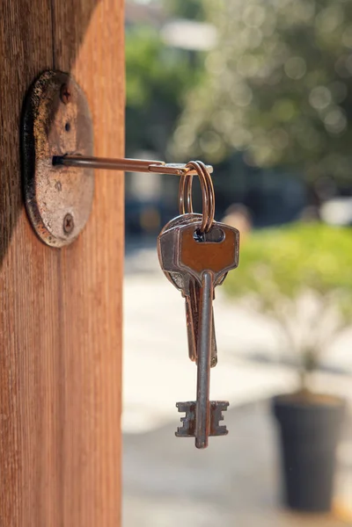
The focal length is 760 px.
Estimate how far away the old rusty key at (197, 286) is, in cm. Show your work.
Edge pixels: (212, 223), (201, 449)
True size ≈ 17.1 cm
Size in the image = √((212 − 201)² + (449 − 223)²) = 226 px
Depth = focal length × true size ÷ size in the image = 760 × 17.1 ÷ 226 = 57.5 cm
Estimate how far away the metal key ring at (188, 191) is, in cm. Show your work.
Edge pixels: (200, 161), (200, 232)
True size ≈ 5.4 cm
Size in the image = 232 − 161 = 71 px
Depth = focal length × true size ÷ size in the image = 760 × 5.4 ÷ 71 = 57.8 cm
